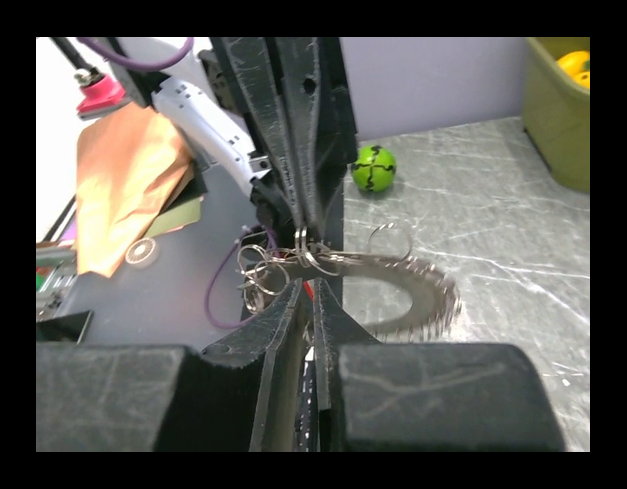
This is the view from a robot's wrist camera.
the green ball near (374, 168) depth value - 57.4 cm
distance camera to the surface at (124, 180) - 75.5 cm
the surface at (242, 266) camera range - 58.1 cm
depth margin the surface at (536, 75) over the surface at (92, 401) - 49.9 cm
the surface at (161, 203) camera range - 74.4 cm
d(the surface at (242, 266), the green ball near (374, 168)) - 27.8 cm
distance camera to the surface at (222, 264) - 60.1 cm
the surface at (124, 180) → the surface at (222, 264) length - 35.3 cm
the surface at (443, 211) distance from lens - 56.7 cm
